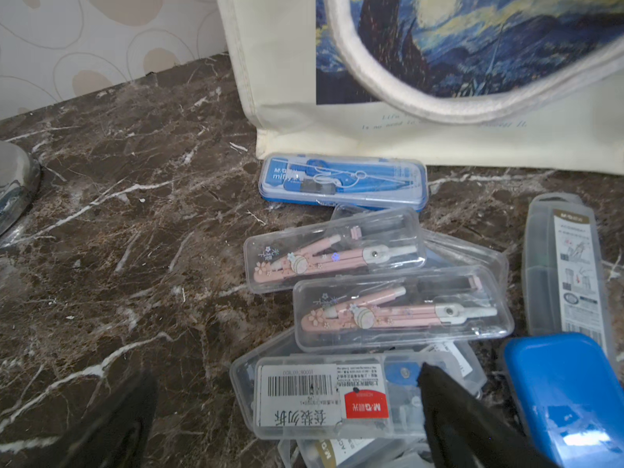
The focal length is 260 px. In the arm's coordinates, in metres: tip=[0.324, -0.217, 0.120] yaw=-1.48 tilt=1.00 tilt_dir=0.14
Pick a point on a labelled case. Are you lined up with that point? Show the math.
Labelled case: pixel (301, 397)
Where the gripper would land if lowered vertically: (296, 388)
Error right in the picture ≈ 0.003 m
Error up in the picture ≈ -0.004 m
Picture right, in the arm's axes = (cos(yaw), sin(yaw)) = (cos(-1.48), sin(-1.48)) = (0.091, -0.996)
Picture up, in the arm's axes = (-sin(yaw), cos(yaw)) = (0.996, 0.091)
Move = error right * picture right + error up * picture up = 0.003 * (0.091, -0.996) + (-0.004) * (0.996, 0.091) = (-0.004, -0.003) m
Target = tip + move = (0.324, -0.217) + (-0.004, -0.003) = (0.320, -0.220) m
Length of the move = sqrt((-0.004)^2 + (-0.003)^2) = 0.005 m
Lined up (within 0.02 m)? 0.005 < 0.02, so yes
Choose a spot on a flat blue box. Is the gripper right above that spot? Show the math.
Flat blue box: pixel (572, 405)
Where the gripper would land if lowered vertically: (296, 388)
Error right in the picture ≈ 0.154 m
Error up in the picture ≈ -0.008 m
Picture right, in the arm's axes = (cos(yaw), sin(yaw)) = (cos(-1.48), sin(-1.48)) = (0.091, -0.996)
Picture up, in the arm's axes = (-sin(yaw), cos(yaw)) = (0.996, 0.091)
Move = error right * picture right + error up * picture up = 0.154 * (0.091, -0.996) + (-0.008) * (0.996, 0.091) = (0.006, -0.154) m
Target = tip + move = (0.324, -0.217) + (0.006, -0.154) = (0.330, -0.371) m
Length of the move = sqrt(0.006^2 + (-0.154)^2) = 0.154 m
Lined up (within 0.02 m)? 0.154 >= 0.02, so no
